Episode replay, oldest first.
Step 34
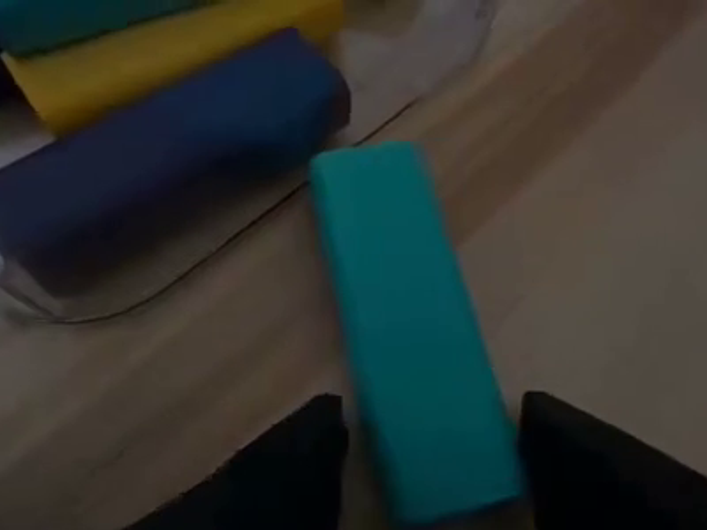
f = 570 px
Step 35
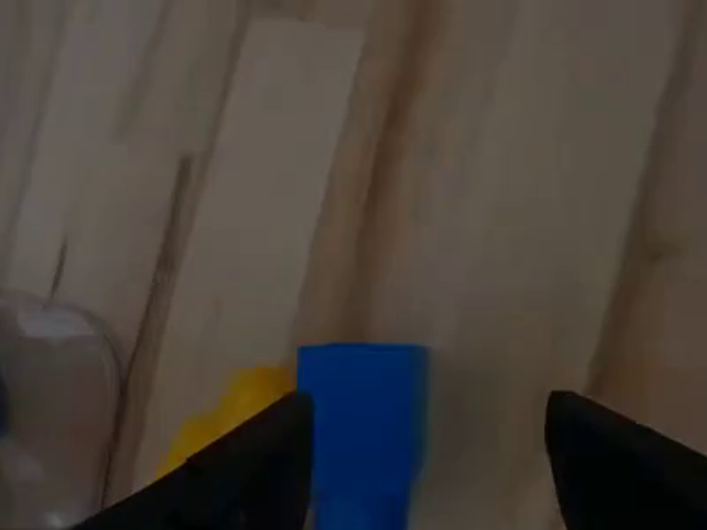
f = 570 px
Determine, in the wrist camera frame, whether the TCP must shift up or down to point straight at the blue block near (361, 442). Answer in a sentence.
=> To point straight at the blue block near (361, 442), the robot's hand shifts in its camera picture down.
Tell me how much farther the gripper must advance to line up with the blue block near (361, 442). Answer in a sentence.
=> The forward distance from the fingertips along the gripper's axis to the blue block near (361, 442) is 0.030 meters.
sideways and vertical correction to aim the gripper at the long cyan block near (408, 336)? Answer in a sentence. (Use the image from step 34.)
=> Before approaching the long cyan block near (408, 336), the arm must first move 0.006 meters left and 0.020 meters up.
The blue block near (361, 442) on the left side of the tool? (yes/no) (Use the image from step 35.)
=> yes
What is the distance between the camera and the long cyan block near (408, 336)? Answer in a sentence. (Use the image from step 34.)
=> In camera coordinates, the long cyan block near (408, 336) has a depth of 0.098 meters.
